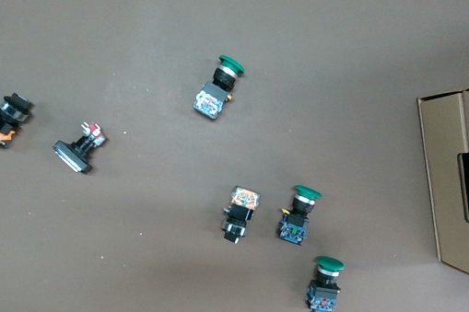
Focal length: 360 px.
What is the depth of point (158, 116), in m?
0.491
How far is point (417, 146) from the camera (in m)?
0.498
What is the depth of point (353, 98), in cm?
48.8
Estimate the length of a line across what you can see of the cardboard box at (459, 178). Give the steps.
True span ~ 23.3 cm
Edge pixels: (459, 90), (459, 269)
Span in pixels = 269 - 90 = 179 px
